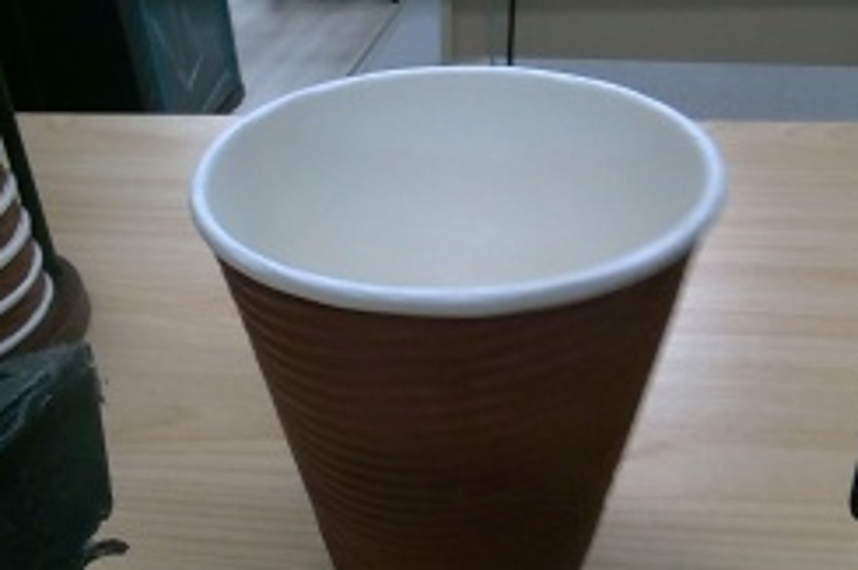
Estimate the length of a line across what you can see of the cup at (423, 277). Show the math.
Actual size ≈ 10.8 cm
Edges: (322, 539), (506, 66)
Size in pixels = √((506 - 322)² + (539 - 66)²) = 508 px
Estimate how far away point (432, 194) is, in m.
0.171
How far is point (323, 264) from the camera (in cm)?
16.3
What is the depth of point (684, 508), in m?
0.202
